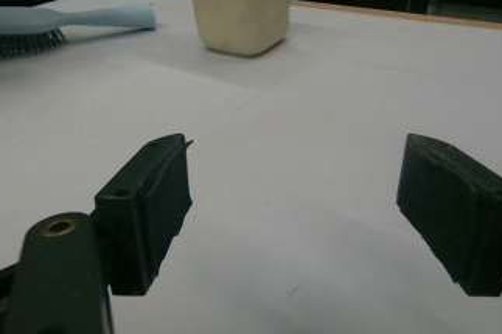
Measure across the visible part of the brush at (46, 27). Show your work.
True size ≈ 4.5 cm
Endpoints: (46, 7), (46, 48)
Apparent size = 48 - 7 = 41 px
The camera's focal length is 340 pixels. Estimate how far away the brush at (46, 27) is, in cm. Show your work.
Depth = focal length × true size / apparent size = 340 × 4.5 / 41 = 37.3 cm
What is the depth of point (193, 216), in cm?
17.8
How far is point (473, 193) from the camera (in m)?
0.07
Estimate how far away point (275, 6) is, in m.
0.33
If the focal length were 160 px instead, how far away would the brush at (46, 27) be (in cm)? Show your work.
Depth = focal length × true size / apparent size = 160 × 4.5 / 41 = 17.6 cm
